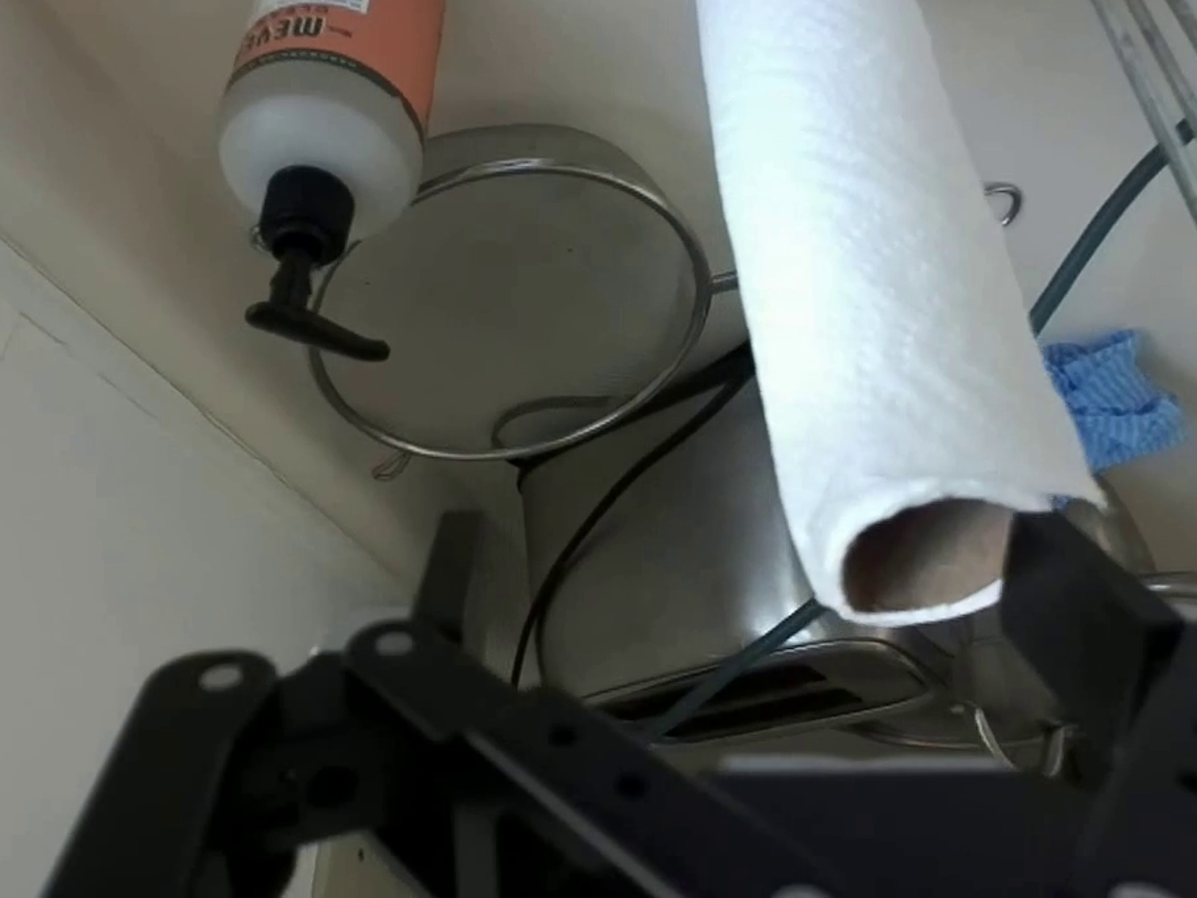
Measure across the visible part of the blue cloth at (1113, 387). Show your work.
Actual size ≈ 7.0 cm
Edges: (1091, 339), (1144, 454)
Size in the image = √((1144 − 1091)² + (454 − 339)²) = 127 px
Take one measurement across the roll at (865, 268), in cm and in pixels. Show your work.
Actual size ≈ 5.4 cm
Edges: (744, 314), (996, 220)
Size in the image = √((996 − 744)² + (314 − 220)²) = 269 px
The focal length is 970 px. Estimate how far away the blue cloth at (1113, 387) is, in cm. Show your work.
Distance = focal length × actual size ÷ size in the image = 970 × 7.0 ÷ 127 = 53.5 cm
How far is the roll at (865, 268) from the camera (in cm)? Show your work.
Distance = focal length × actual size ÷ size in the image = 970 × 5.4 ÷ 269 = 19.5 cm
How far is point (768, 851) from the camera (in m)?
0.074
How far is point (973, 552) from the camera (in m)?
0.189
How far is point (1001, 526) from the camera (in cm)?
18.4
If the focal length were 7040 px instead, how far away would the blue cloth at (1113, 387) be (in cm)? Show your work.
Distance = focal length × actual size ÷ size in the image = 7040 × 7.0 ÷ 127 = 388.0 cm
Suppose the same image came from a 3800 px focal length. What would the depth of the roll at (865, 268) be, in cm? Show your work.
Distance = focal length × actual size ÷ size in the image = 3800 × 5.4 ÷ 269 = 76.3 cm
